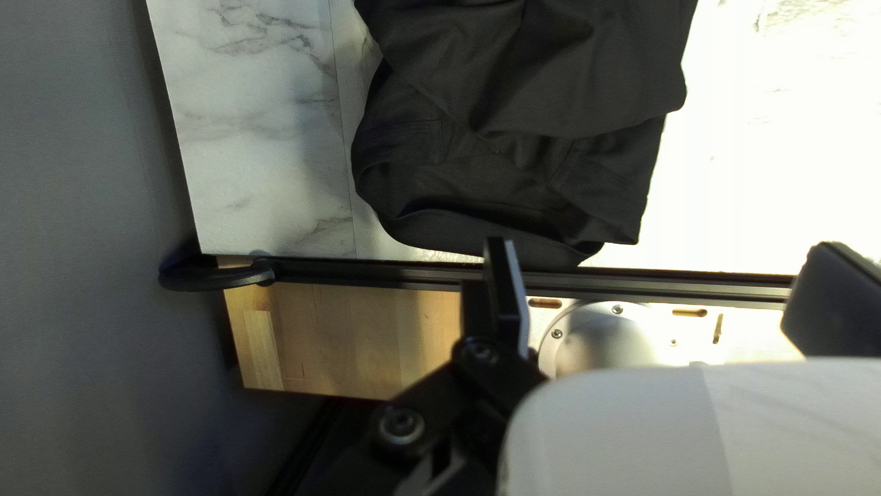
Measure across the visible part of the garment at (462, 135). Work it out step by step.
Actual size ≈ 21.4 cm
Edge pixels: (355, 135), (660, 135)
Size in pixels = 660 − 355 = 305 px
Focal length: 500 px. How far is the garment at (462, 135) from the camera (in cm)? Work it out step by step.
Distance from the camera = focal length × actual size ÷ size in pixels = 500 × 21.4 ÷ 305 = 35.1 cm
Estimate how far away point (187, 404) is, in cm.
51.6
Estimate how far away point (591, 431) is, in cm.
6.8
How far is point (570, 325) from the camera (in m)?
0.42
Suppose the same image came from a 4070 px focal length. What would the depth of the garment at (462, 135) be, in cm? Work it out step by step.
Distance from the camera = focal length × actual size ÷ size in pixels = 4070 × 21.4 ÷ 305 = 285.6 cm
